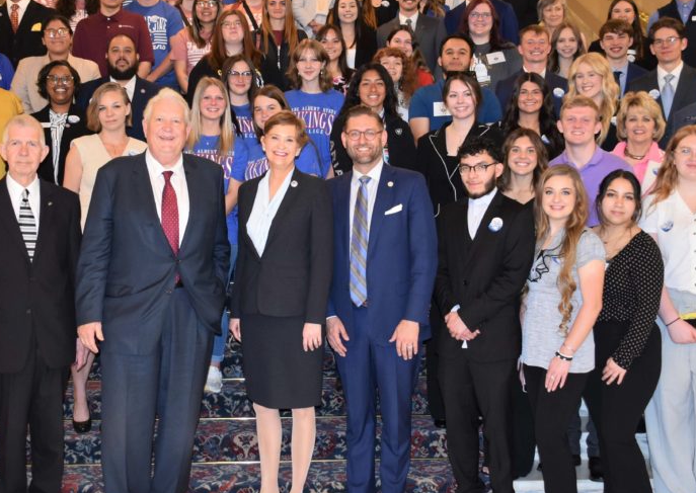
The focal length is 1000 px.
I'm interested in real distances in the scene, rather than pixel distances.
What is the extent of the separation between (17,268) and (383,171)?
63.8 inches

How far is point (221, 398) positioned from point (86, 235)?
1.59 meters

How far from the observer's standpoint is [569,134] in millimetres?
4924

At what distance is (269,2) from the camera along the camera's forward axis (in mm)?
7305

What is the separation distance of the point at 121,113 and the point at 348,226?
1310mm

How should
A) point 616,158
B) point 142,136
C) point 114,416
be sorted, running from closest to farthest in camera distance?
point 114,416
point 616,158
point 142,136

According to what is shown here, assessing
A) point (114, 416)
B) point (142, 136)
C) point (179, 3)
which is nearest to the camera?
point (114, 416)

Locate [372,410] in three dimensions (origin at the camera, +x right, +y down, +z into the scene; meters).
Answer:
(0.11, 0.74, 4.47)

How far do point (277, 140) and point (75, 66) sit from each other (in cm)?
268

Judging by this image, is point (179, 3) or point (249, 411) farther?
point (179, 3)

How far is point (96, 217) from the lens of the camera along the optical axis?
4178mm

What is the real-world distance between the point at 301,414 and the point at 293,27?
3.78 meters

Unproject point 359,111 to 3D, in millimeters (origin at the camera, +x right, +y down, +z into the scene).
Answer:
(50, -600, 4477)

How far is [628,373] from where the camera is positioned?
14.5 ft

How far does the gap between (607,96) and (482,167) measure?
5.74ft

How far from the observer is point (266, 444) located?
4.44m

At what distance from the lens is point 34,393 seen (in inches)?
165

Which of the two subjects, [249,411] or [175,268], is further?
[249,411]

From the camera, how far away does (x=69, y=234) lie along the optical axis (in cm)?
427

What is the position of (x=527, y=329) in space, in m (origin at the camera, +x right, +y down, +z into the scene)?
(0.78, 0.36, 4.32)

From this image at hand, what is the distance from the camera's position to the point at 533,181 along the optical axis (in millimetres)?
4676

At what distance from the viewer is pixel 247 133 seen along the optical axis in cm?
563
